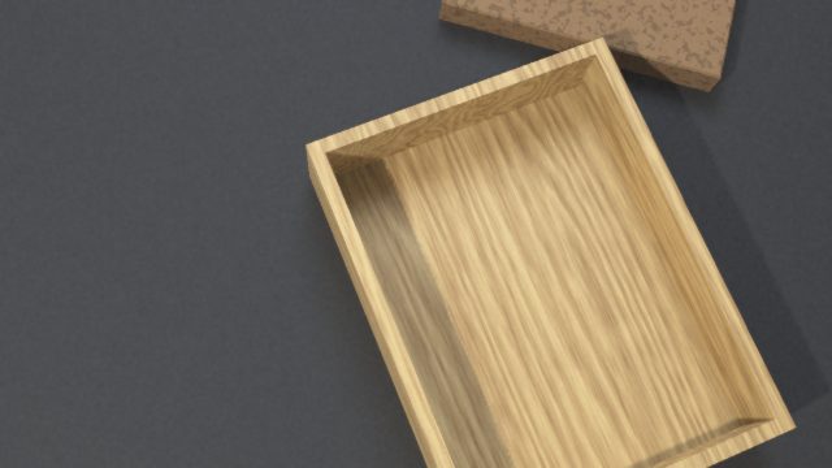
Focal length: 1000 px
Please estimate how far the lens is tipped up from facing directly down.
16 degrees
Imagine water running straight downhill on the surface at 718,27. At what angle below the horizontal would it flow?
0 degrees
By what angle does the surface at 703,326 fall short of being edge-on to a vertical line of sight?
0 degrees
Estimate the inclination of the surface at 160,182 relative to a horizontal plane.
0 degrees
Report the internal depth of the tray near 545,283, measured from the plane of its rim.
29 millimetres
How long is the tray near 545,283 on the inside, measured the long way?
143 millimetres
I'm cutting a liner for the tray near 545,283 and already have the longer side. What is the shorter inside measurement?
107 millimetres
